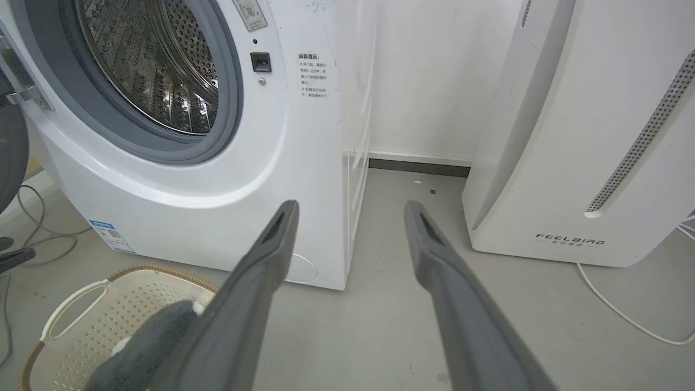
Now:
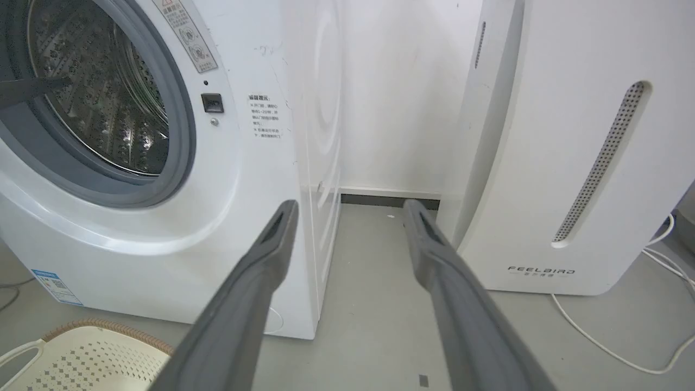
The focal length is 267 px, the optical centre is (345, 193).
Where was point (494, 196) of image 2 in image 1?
[531, 163]
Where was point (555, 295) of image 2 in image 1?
[580, 265]
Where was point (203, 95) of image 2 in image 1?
[252, 54]
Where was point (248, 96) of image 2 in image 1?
[298, 55]
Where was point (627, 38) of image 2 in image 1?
[690, 0]
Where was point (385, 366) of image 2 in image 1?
[409, 318]
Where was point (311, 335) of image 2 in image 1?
[342, 287]
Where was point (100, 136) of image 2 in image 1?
[142, 96]
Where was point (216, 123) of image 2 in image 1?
[263, 82]
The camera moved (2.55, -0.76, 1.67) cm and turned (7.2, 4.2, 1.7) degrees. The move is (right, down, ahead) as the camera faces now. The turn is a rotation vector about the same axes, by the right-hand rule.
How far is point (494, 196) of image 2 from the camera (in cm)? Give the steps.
Same point in image 1: (531, 163)
Lens distortion: small
With the camera's turn undone = (531, 163) rotated by (-7.2, -4.2, -1.7) degrees = (502, 192)
Parallax in x = 502 - 494 = 8 px, too small to triangulate
Estimated depth ≈ 48.8 cm
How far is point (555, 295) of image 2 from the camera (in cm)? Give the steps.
Same point in image 1: (580, 265)
Lens distortion: too large to triangulate
Estimated depth ≈ 64.2 cm
